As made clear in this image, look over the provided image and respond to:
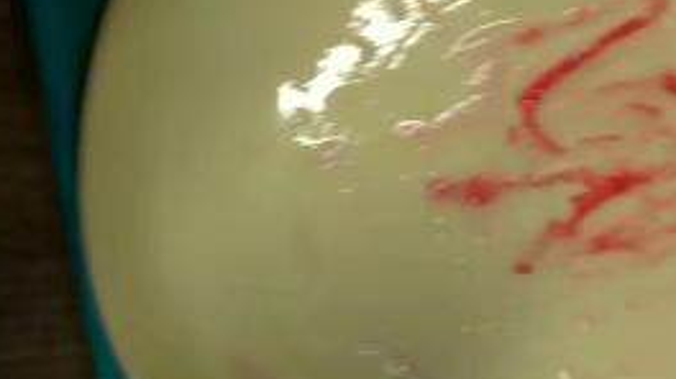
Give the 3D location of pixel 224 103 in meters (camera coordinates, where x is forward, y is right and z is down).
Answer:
(0.166, -0.020, -0.016)

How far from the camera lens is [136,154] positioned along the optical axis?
158 millimetres

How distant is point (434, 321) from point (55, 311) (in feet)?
0.251

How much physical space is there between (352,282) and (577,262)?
5.1cm

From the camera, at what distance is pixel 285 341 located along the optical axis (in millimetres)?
177

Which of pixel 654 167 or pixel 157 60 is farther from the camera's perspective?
pixel 654 167

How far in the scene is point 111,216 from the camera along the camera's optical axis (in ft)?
0.515

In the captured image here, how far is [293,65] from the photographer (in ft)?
0.550

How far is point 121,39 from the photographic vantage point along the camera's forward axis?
14.9cm

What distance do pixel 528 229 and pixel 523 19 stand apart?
0.148 ft

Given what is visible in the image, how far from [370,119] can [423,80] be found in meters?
0.014

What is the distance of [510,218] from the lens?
18.0 centimetres

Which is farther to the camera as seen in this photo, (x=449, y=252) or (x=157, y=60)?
(x=449, y=252)

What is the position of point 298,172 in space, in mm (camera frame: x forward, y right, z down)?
(172, -7, -3)

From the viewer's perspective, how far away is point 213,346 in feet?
0.571

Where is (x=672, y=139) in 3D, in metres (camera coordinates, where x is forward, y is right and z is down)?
(0.182, 0.076, -0.012)

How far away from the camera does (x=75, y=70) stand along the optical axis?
16.4 cm

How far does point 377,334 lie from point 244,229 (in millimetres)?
36

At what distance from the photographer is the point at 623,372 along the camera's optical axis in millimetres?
189

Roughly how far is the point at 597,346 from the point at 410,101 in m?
0.073
